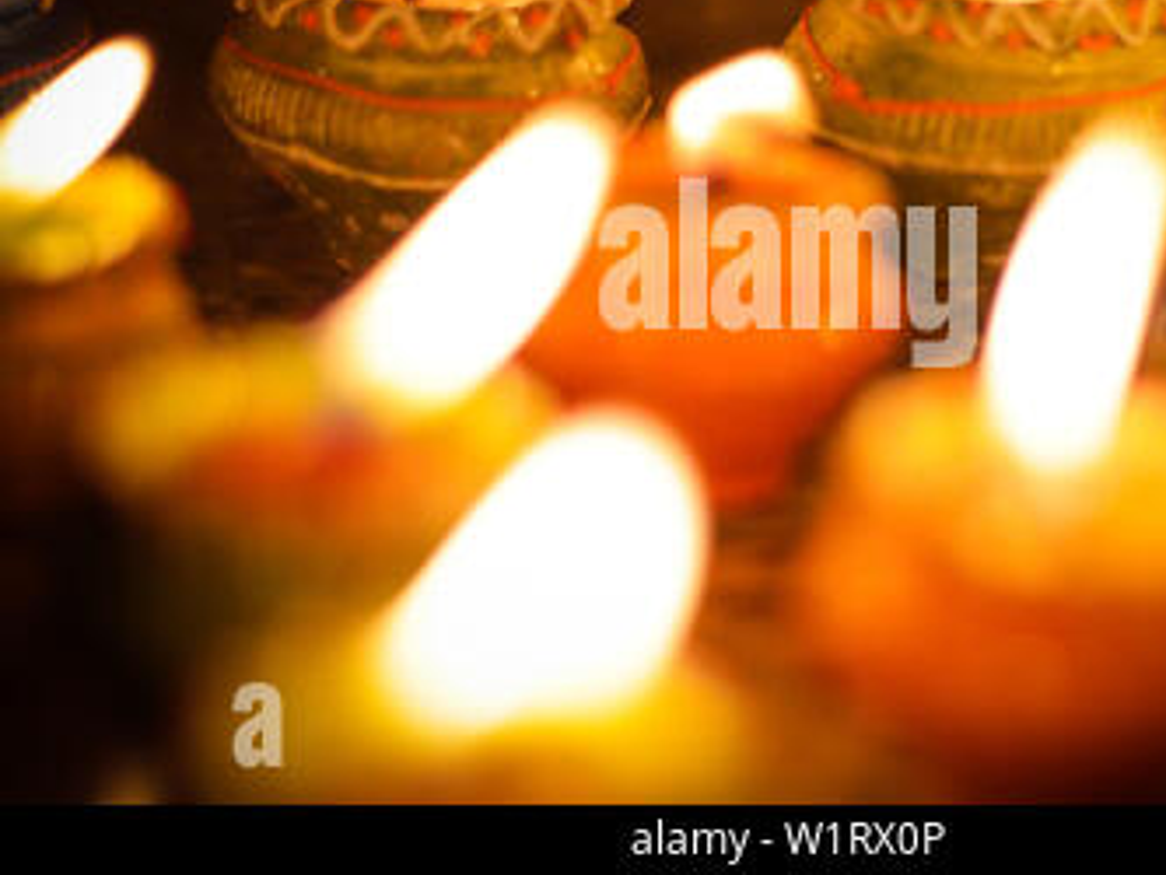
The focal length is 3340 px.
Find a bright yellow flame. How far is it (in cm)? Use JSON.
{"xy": [1080, 302], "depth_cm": 32.3}
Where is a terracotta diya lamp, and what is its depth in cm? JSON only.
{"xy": [1073, 526], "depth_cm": 30.4}
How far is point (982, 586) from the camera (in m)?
0.30
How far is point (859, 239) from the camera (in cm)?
36.8
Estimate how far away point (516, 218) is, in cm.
35.4
